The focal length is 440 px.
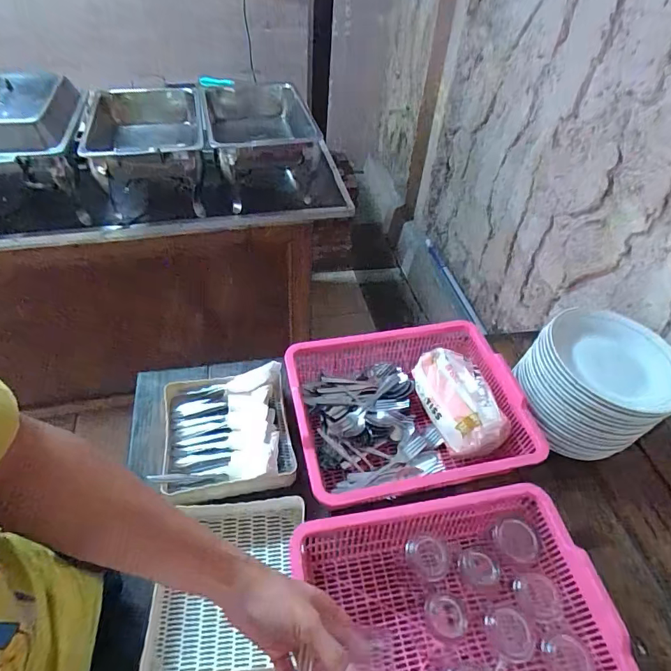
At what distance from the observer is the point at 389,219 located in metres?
2.353

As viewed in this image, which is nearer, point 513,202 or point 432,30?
point 513,202

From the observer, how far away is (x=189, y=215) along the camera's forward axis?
1122 millimetres

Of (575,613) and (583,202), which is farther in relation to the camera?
(583,202)

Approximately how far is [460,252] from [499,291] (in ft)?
1.083

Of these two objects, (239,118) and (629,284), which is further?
(239,118)

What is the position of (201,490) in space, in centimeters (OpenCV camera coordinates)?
(-21.1, 24.4, 69.7)

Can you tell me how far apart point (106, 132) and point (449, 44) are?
1307mm

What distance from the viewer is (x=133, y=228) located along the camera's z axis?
108.4cm

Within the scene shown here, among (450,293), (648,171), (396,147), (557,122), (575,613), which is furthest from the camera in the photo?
(396,147)

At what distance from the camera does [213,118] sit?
4.206 ft

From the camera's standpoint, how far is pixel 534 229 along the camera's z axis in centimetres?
141.4

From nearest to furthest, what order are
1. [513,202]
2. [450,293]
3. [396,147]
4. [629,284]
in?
[629,284], [513,202], [450,293], [396,147]

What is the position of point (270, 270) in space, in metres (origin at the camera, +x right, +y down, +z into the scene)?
(-0.185, -0.185, 1.260)

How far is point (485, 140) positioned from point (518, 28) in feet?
1.116

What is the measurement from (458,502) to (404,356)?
1.093 ft

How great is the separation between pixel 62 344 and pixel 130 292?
274mm

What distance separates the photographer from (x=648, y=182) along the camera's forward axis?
981 millimetres

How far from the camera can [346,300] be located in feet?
7.102

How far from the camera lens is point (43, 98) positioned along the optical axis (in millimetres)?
1048

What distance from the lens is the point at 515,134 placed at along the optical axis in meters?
1.452

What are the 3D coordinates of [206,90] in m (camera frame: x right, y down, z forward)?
(-0.362, -0.689, 1.243)

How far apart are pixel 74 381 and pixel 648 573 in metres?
1.505
